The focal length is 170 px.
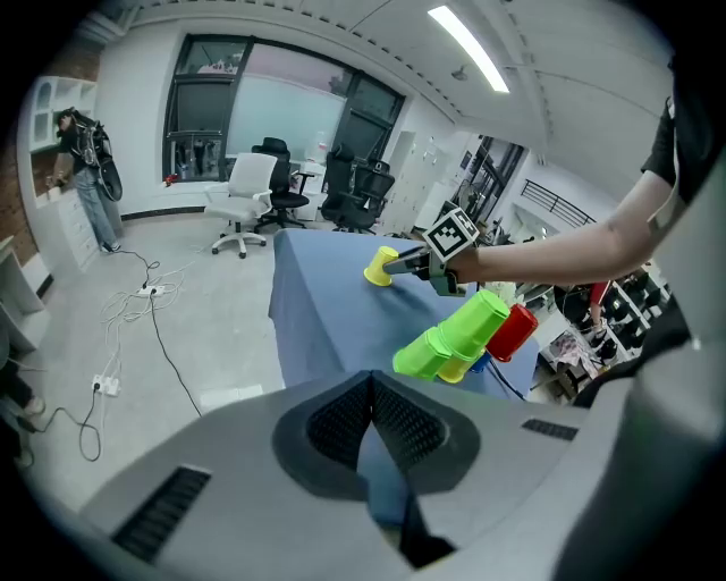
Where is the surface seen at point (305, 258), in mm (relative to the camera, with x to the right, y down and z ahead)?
(-148, -75, 396)

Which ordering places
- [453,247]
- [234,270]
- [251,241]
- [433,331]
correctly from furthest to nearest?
1. [251,241]
2. [234,270]
3. [453,247]
4. [433,331]

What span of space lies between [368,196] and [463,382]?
2.27m

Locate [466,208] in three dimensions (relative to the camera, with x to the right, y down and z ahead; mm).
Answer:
(2500, -2038, 3721)

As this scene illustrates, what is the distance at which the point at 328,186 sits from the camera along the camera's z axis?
1605 millimetres

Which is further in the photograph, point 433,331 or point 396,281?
point 396,281

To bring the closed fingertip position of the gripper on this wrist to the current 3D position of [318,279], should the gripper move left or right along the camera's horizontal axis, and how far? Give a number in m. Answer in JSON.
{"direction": "left", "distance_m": 0.111}

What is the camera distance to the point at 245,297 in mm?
1086

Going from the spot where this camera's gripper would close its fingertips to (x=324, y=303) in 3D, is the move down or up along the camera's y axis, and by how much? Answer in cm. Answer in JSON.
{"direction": "up", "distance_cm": 2.7}

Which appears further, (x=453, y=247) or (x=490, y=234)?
(x=490, y=234)

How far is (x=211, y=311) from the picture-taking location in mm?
902

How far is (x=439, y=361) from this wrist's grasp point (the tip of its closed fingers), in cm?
13.6

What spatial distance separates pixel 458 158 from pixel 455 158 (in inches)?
4.90

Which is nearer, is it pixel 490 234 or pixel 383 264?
pixel 383 264

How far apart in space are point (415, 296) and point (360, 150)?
3338 mm

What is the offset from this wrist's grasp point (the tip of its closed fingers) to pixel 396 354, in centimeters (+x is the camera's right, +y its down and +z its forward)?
(3.9, 5.3, 15.5)

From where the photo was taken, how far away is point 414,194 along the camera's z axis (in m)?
2.91

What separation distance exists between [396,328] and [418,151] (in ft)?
10.53

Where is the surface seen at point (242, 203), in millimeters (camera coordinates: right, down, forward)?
(-1149, -787, 1273)

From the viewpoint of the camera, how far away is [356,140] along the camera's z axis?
8.009 ft

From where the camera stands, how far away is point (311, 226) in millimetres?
2357

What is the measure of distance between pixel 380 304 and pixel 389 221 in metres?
3.04

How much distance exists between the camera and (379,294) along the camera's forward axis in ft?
1.26

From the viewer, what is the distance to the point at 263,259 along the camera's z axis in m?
1.47

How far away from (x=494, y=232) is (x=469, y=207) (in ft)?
4.57

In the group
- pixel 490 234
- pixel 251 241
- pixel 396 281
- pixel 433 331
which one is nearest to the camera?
pixel 433 331

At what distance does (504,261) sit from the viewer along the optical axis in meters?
0.25
